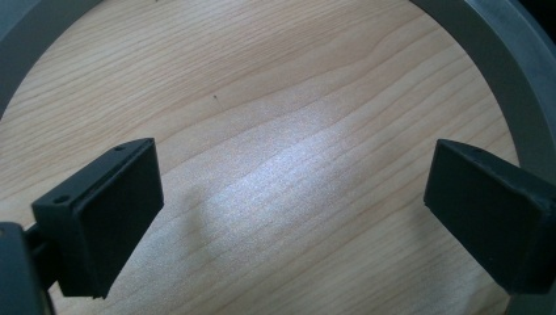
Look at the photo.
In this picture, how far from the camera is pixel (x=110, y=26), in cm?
Depth: 14.5cm.
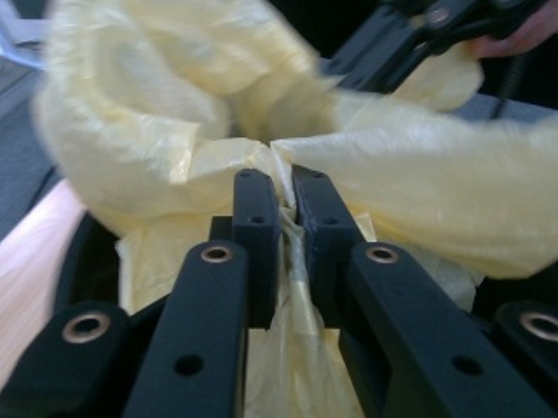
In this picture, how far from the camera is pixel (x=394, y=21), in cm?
Depth: 16.1cm.
